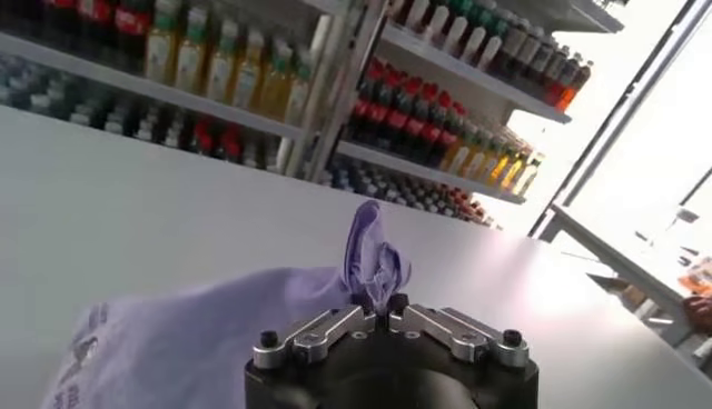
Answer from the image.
the camera and pixel (65, 170) less than 0.8 m apart? (Y/N)

Y.

Using depth, how far is pixel (357, 61) from pixel (32, 51), in m?

0.736 m.

In this image, which is closer: pixel (355, 131) or pixel (315, 128)?

Pixel (315, 128).

If I'm looking through this camera, how far away is pixel (357, 61), in m?

0.938 m.

Which object, pixel (36, 116) or pixel (424, 172), has more distance to the camera?

Pixel (424, 172).

Pixel (32, 51): less than 0.5 m from camera? (Y/N)

N.

